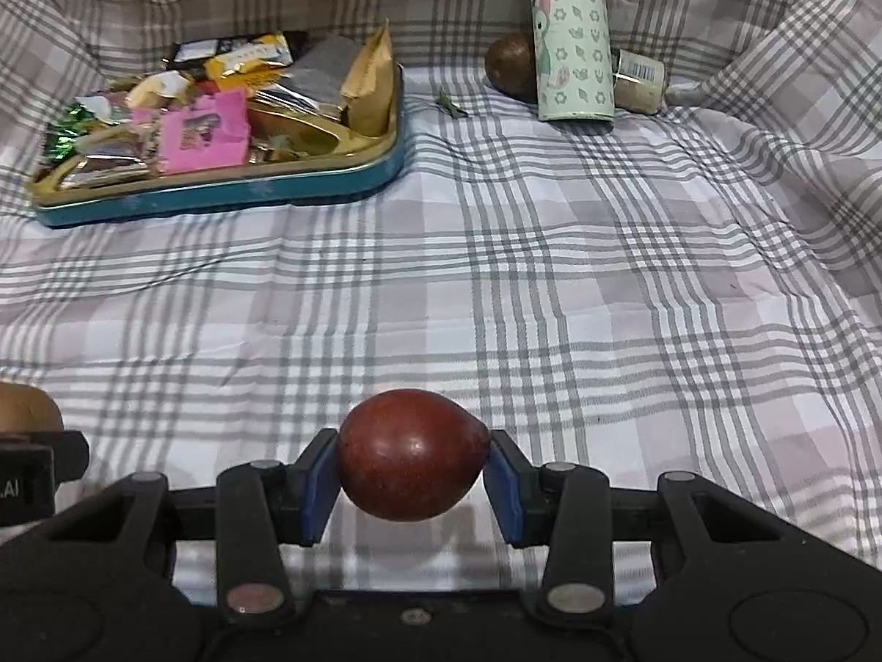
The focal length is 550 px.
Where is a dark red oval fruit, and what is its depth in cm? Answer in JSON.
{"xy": [410, 454], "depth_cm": 12.5}
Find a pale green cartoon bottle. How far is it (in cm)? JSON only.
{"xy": [571, 25], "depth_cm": 38.1}
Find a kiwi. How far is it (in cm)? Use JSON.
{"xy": [3, 408], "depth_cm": 15.3}
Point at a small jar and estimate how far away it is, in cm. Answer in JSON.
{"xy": [638, 80], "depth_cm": 43.7}
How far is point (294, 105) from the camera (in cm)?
36.7
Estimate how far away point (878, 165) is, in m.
0.25
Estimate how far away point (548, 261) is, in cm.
31.3
